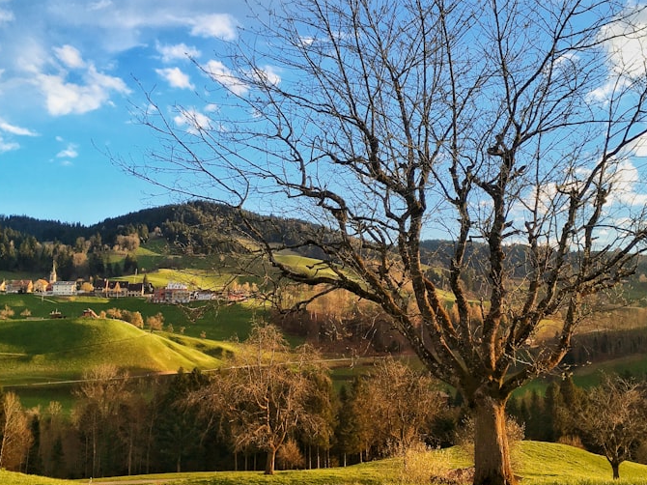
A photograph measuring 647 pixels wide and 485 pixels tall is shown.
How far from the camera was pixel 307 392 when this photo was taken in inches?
1722

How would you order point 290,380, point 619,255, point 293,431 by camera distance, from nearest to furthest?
point 619,255, point 290,380, point 293,431

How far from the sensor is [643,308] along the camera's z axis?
13017 millimetres

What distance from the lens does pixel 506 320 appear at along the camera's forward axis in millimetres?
11847

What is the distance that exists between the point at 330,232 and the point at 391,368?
3076 cm

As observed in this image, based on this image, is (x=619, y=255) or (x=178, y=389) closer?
(x=619, y=255)

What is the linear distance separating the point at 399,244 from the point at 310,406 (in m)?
50.8

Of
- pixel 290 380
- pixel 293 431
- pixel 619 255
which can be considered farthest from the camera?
pixel 293 431

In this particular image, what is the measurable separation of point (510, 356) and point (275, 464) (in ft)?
183

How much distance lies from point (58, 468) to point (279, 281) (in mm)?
66930

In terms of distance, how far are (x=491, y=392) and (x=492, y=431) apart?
0.78 metres

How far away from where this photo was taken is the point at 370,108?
11.1 m

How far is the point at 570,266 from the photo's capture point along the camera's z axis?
411 inches

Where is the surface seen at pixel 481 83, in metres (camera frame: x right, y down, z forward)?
(3.10, -3.11, 11.15)

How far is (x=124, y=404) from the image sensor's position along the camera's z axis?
6710 centimetres

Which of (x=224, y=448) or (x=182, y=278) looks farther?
(x=224, y=448)

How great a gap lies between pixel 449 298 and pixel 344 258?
9.88 feet

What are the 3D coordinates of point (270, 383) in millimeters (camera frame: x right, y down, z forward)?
(-3630, 9792, 40502)

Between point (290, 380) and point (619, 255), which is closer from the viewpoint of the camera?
point (619, 255)

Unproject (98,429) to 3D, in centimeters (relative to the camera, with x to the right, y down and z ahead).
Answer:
(-2492, 2081, 6566)

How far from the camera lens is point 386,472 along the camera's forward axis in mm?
37466

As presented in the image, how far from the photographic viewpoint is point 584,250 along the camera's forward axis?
35.3ft

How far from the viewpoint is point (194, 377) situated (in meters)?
67.8
